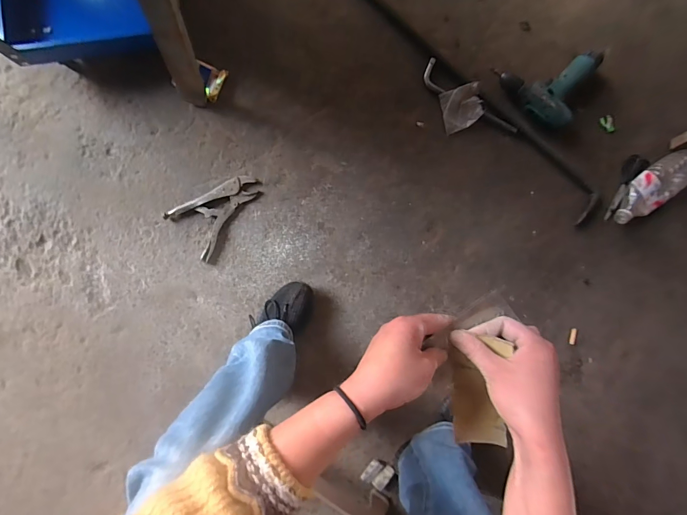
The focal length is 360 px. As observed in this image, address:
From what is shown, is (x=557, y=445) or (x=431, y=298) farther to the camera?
(x=431, y=298)

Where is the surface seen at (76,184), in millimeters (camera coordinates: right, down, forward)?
(-591, -162, 806)

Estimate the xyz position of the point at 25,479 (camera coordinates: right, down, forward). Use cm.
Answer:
(-70.8, 49.5, 81.0)

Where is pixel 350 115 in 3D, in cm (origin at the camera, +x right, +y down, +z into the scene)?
(1.7, -31.8, 81.5)

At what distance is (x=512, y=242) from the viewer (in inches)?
32.25

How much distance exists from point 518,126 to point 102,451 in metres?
1.174

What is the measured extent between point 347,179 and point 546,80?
0.476 m

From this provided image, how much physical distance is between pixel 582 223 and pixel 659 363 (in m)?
0.367

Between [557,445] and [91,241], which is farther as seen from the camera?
[91,241]

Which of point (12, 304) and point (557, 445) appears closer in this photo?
point (557, 445)

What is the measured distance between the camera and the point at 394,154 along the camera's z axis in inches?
32.18

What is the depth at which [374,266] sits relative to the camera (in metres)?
0.819

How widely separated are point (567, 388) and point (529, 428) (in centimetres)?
63.7

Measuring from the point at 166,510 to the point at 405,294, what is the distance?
62.8cm

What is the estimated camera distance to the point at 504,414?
0.335 meters

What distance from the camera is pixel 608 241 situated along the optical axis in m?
0.804

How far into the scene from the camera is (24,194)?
0.806 m

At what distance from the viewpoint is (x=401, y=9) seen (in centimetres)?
81.2

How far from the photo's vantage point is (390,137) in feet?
2.680

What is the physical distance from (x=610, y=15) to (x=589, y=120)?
0.790 ft

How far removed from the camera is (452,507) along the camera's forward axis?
1.839 feet
